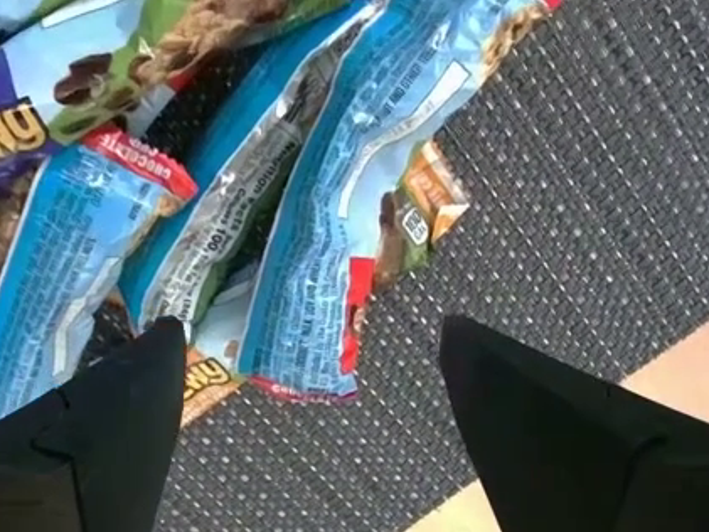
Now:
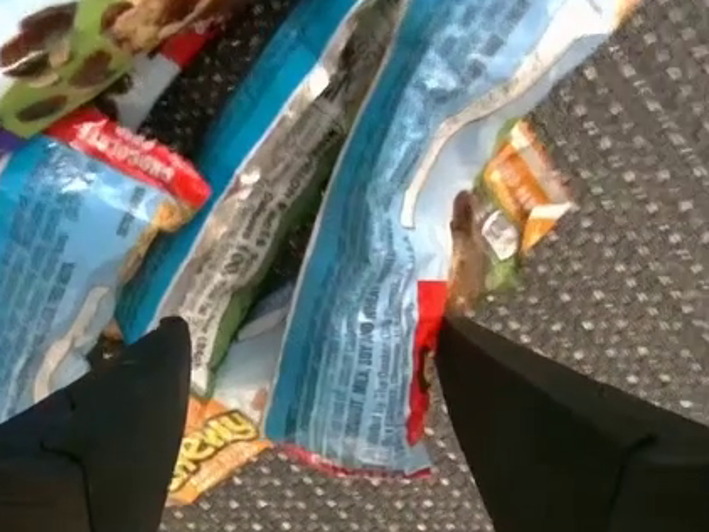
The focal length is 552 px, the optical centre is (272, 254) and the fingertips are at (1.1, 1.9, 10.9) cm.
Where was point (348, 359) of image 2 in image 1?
[298, 311]
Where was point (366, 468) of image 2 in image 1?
[311, 392]
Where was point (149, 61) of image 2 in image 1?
[153, 87]
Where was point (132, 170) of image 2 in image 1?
[140, 170]
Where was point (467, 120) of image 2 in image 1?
[384, 143]
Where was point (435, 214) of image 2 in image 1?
[366, 209]
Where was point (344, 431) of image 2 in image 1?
[295, 363]
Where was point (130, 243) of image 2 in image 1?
[137, 224]
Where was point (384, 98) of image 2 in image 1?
[326, 126]
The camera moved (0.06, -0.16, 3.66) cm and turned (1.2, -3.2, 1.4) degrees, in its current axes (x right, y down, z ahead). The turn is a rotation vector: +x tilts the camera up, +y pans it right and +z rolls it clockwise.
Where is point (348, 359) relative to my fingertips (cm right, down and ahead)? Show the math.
Match in image 1: (298, 311)
Lens distortion: small
Without the rotation = (298, 311) rotated by (-1.2, 3.2, -1.4) degrees = (331, 322)
Disparity in y = 322 − 359 = -37 px
Pixels from centre = 322 − 254 = 68 px
Depth = (focal length × move down − pixels from centre × move ahead) / disparity = (552 × (-0.16) − 68 × 3.66) / (-37) = (-88.32 − 248.88) / (-37) = -337.2 / (-37) = 9.1 cm
Right of the camera = (x − centre x) × depth / focal length = (348 − 272) × 9.1 / 552 = 1.3 cm
Down from the camera = (y − centre y) × depth / focal length = (359 − 254) × 9.1 / 552 = 1.7 cm
Offset = (right, down, depth) − fingertips = (1.3, 1.7, 9.1) − (1.1, 1.9, 10.9) = (0.2, -0.2, -1.8) cm
Between the fingers? yes
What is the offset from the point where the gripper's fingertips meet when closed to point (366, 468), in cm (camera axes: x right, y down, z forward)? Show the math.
Match in image 1: (311, 392)
Lens distortion: small
Without the rotation = (311, 392) rotated by (-1.2, 3.2, -1.4) degrees = (346, 404)
Disparity in y = 404 − 468 = -64 px
Pixels from centre = 404 − 254 = 150 px
Depth = (focal length × move down − pixels from centre × move ahead) / disparity = (552 × (-0.16) − 150 × 3.66) / (-64) = (-88.32 − 549) / (-64) = -637.32 / (-64) = 10.0 cm
Right of the camera = (x − centre x) × depth / focal length = (366 − 272) × 10.0 / 552 = 1.7 cm
Down from the camera = (y − centre y) × depth / focal length = (468 − 254) × 10.0 / 552 = 3.9 cm
Offset = (right, down, depth) − fingertips = (1.7, 3.9, 10.0) − (1.1, 1.9, 10.9) = (0.6, 2.0, -0.9) cm
Between the fingers? maybe
